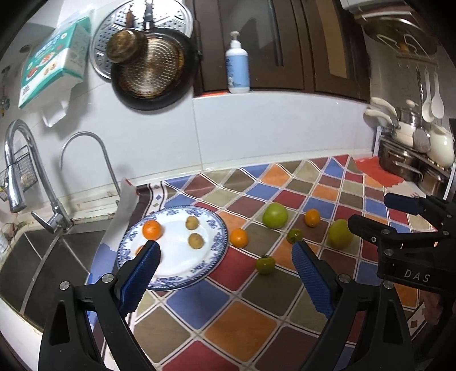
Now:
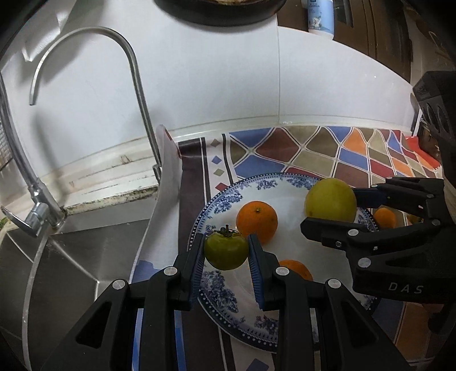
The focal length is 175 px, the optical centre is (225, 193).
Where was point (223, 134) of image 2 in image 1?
[161, 181]
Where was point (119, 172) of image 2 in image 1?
[106, 201]
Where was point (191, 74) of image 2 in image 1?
[141, 144]
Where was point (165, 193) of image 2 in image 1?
[119, 215]
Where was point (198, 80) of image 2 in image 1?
[145, 147]
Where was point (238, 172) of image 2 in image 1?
[166, 205]
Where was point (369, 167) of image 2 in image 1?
[274, 197]
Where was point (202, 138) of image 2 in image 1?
[149, 184]
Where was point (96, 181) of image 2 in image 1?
[93, 205]
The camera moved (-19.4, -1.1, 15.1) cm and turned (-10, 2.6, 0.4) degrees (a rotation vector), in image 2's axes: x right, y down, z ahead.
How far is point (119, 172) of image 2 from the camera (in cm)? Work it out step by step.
Same point in image 1: (106, 201)
Lens distortion: too large to triangulate
Estimated depth ≈ 29.6 cm
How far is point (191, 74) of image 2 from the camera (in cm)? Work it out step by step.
Same point in image 1: (141, 144)
Lens distortion: too large to triangulate
Estimated depth ≈ 23.5 cm
